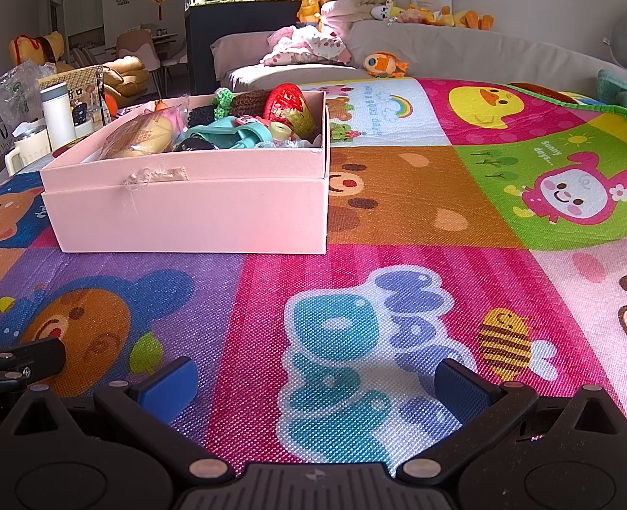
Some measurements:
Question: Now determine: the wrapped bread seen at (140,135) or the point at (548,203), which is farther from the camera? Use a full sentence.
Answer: Of the wrapped bread seen at (140,135) and the point at (548,203), the one sitting further away is the point at (548,203).

